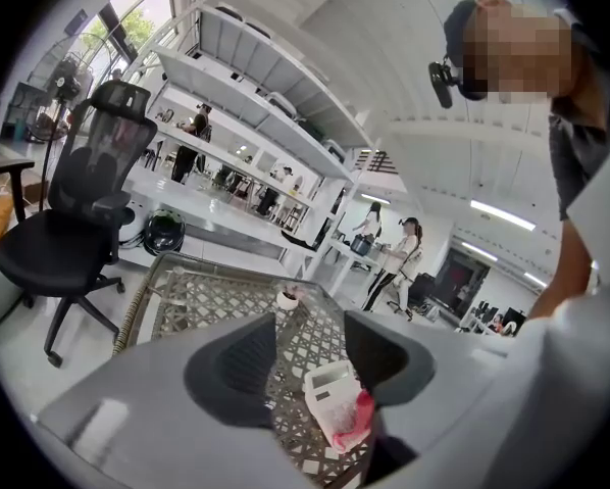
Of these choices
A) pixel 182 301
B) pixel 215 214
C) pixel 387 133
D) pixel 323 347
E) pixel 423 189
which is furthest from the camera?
pixel 423 189

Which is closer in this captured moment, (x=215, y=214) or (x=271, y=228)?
(x=215, y=214)

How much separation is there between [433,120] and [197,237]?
3226 mm

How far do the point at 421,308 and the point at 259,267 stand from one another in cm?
440.1

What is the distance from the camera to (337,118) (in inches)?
44.42

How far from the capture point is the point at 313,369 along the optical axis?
0.287 meters

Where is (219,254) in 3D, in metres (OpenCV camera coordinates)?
(-0.825, 0.103, 1.387)

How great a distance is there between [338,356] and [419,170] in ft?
12.221

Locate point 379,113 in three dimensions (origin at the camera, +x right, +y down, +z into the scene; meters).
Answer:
(1.088, -1.919, 1.677)

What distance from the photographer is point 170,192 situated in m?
0.831

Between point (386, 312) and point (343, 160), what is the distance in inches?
105.15

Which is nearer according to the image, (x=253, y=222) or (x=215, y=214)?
(x=215, y=214)

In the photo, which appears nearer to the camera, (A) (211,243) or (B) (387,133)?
(A) (211,243)

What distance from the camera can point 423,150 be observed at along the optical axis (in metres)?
1.964

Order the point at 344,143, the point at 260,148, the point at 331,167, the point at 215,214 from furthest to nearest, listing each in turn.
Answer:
the point at 260,148 → the point at 344,143 → the point at 331,167 → the point at 215,214

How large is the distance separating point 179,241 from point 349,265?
1738 millimetres

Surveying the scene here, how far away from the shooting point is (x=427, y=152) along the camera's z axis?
194.7cm

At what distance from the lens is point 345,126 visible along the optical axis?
1174 millimetres

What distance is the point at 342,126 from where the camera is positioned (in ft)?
3.947

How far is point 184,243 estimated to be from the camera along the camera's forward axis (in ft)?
3.914

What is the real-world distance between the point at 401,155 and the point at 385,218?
274.1 cm

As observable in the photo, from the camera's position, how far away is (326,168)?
1.453m

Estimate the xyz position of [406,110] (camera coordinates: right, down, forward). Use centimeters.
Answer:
(139.3, -185.0, 144.2)
